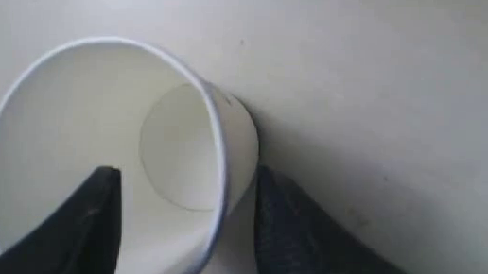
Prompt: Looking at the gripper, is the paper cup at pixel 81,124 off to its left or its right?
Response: left

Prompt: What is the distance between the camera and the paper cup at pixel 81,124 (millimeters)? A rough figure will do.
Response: 163 mm

